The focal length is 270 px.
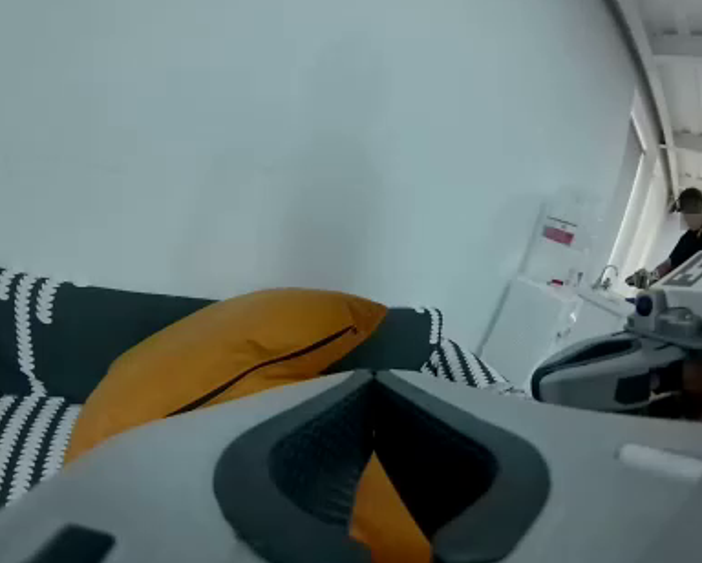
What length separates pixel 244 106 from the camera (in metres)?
0.552

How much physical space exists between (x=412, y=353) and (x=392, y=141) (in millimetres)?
731

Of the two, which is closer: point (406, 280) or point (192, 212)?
point (192, 212)

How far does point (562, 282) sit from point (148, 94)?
5.202 feet

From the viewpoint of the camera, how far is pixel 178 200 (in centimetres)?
58.3

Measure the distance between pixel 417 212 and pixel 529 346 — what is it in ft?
2.845

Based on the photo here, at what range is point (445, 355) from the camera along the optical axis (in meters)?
0.999

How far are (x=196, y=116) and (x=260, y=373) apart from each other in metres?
0.564

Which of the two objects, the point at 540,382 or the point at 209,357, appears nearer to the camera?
the point at 540,382

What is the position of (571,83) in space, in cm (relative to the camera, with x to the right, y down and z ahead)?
(114.4, -99.7, 94.5)

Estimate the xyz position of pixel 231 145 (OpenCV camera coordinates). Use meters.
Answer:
(-0.290, -0.314, 0.580)

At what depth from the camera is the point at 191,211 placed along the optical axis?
60.6 centimetres

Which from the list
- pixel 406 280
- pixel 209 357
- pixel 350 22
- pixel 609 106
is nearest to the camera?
pixel 209 357

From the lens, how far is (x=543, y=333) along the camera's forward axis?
1.096m

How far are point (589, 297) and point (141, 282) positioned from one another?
2.571 m

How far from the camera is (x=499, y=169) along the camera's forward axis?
3.106 feet

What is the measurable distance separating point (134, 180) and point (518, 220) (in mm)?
1400

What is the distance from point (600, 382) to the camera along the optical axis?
0.425 feet

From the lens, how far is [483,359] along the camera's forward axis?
4.446ft

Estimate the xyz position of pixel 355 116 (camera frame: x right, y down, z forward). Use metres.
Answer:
(0.007, -0.444, 0.660)

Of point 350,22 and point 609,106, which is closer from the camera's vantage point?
point 350,22

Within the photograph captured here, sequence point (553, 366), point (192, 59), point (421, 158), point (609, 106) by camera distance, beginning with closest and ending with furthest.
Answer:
point (553, 366)
point (192, 59)
point (421, 158)
point (609, 106)

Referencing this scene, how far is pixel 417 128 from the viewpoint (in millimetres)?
744
